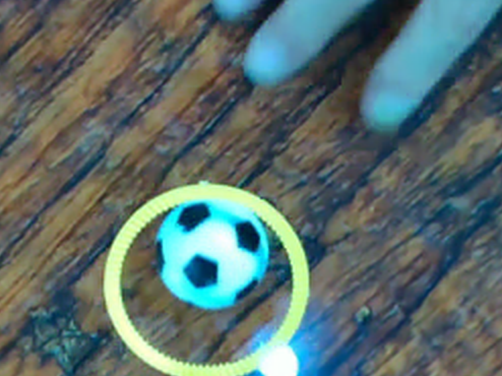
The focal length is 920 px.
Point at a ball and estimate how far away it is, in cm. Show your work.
Pixel: (214, 242)
Edges: (159, 256), (267, 256)
Size in the image = 267 - 159 = 108 px
Actual size: about 3.2 cm
Distance from the camera = focal length * actual size / size in the image = 920 * 3.2 / 108 = 27.3 cm
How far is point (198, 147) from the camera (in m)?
0.299
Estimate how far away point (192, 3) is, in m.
0.295
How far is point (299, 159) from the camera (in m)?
0.303
